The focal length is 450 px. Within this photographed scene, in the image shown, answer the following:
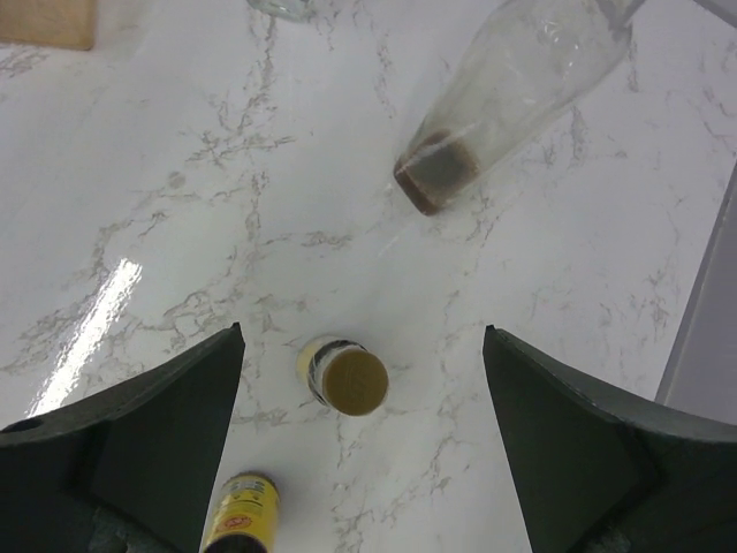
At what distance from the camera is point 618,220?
404 millimetres

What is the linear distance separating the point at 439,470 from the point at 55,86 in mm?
410

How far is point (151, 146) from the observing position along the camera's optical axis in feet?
1.116

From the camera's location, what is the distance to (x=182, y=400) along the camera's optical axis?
4.01 inches

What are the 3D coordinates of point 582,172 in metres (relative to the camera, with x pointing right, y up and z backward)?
(0.195, 0.095, -0.404)

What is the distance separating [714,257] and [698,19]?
0.246m

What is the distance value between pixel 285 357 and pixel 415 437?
0.383 ft

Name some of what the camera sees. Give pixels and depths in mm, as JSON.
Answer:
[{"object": "brown-bottomed tall bottle", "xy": [517, 92], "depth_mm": 204}]

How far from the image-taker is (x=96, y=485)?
0.070m

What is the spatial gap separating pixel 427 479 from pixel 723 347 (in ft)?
0.970

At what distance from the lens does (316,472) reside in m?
0.329

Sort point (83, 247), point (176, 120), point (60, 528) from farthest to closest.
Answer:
point (176, 120)
point (83, 247)
point (60, 528)

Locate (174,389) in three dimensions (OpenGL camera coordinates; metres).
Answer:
(-0.042, -0.025, -0.098)

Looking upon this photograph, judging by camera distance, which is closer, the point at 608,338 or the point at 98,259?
the point at 98,259

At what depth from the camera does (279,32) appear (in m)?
0.371

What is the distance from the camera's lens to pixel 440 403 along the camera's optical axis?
352mm

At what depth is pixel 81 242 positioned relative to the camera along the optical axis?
1.057 ft

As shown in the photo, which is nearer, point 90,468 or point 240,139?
point 90,468
